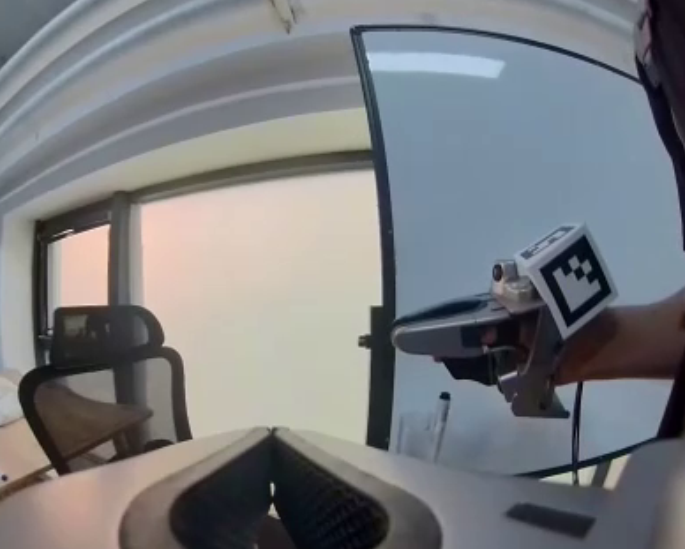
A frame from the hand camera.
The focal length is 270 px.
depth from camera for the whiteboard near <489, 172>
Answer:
Approximately 450 mm.
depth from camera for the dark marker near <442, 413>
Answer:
Approximately 416 mm.
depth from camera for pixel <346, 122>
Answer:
Approximately 912 mm.
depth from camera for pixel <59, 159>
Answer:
Approximately 851 mm.
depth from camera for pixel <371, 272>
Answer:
Approximately 1132 mm.
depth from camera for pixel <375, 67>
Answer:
Approximately 465 mm.
